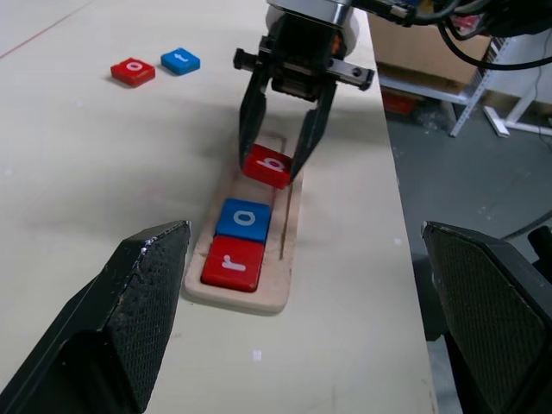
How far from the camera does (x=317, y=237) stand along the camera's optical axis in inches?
9.73

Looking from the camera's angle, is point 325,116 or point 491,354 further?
point 325,116

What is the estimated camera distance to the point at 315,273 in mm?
226

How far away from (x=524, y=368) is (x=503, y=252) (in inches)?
0.94

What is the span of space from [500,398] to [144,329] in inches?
2.89

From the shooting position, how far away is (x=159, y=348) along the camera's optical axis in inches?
3.03

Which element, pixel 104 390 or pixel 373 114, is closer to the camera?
pixel 104 390

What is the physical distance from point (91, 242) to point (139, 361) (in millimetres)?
174

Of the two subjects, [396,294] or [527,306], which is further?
[396,294]

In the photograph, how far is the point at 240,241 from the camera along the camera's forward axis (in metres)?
0.222

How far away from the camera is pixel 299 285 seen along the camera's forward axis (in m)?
0.218

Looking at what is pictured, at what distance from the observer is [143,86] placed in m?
0.347

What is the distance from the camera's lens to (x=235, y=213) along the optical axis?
236 millimetres

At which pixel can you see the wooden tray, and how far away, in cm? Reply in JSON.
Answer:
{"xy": [279, 289], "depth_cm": 21.0}

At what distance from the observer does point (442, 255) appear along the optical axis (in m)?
0.094

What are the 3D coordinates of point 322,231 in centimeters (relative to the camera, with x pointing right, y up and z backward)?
(3.0, -1.7, -25.2)

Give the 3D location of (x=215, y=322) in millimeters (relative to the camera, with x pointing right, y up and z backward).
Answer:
(-37, -65, -193)

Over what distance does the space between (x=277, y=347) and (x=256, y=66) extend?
0.181 metres
